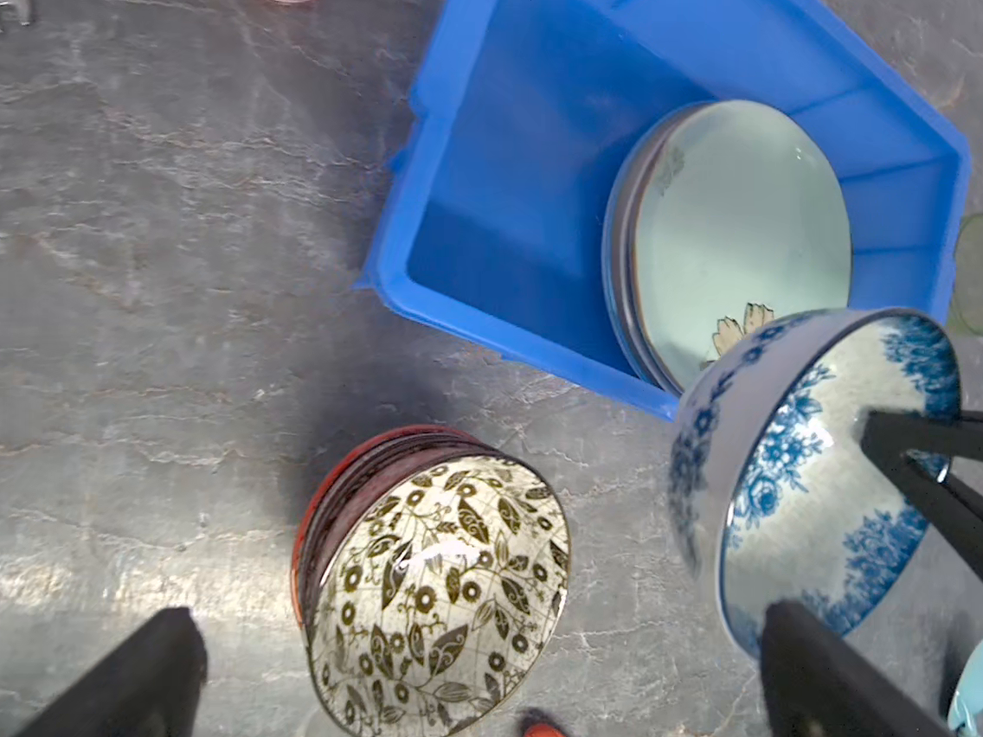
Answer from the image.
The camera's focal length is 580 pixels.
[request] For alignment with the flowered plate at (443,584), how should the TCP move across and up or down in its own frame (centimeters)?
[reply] 0.9 left, then 15.6 down
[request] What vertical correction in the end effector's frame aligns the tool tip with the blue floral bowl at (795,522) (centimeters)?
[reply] 9.0 down
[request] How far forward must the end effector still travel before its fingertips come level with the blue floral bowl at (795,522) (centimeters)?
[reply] 11.3
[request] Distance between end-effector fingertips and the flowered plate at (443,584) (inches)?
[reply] 8.3
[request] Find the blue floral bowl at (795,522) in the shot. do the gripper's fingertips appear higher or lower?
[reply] Lower.
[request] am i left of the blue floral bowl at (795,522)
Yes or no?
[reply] Yes.
